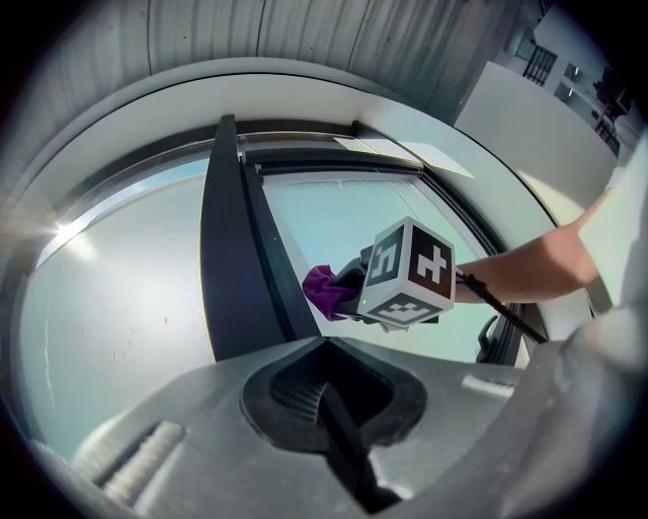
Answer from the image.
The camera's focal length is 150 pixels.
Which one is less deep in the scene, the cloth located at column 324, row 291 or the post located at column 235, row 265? The post is closer.
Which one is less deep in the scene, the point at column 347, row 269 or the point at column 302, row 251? The point at column 347, row 269 is closer.
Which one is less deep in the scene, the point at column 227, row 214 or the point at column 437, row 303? The point at column 437, row 303 is closer.
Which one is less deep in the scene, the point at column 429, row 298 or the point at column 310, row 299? The point at column 429, row 298 is closer.
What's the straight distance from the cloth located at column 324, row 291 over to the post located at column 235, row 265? Somewhere around 14.0 cm.
